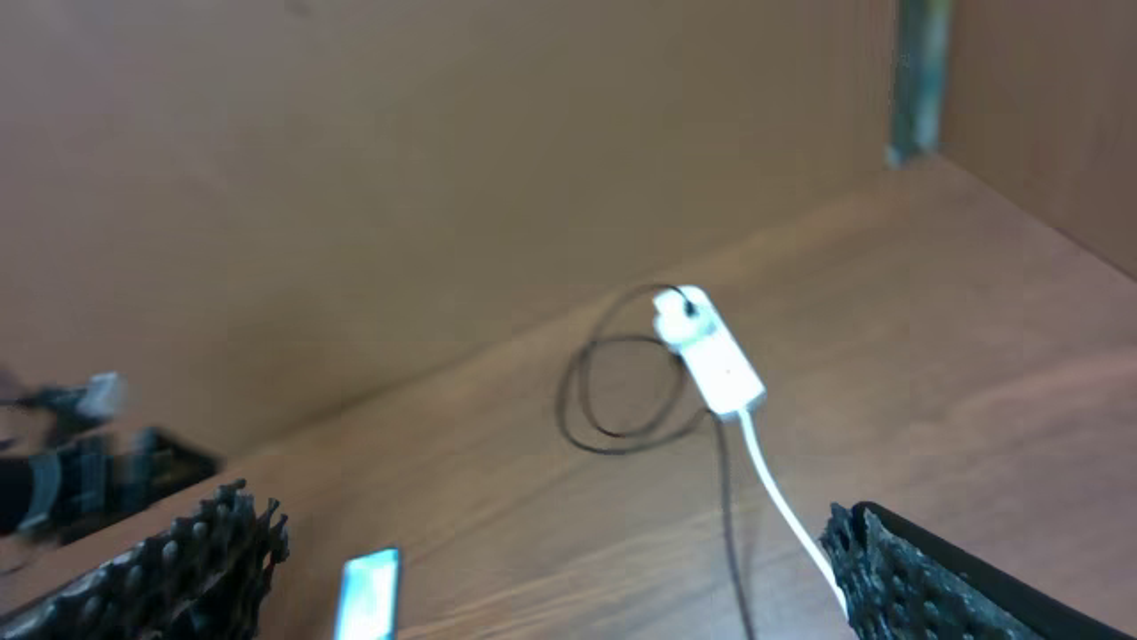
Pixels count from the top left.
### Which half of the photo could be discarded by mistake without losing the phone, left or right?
right

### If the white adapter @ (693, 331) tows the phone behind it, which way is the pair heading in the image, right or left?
right

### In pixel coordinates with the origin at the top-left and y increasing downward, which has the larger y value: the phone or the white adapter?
the phone

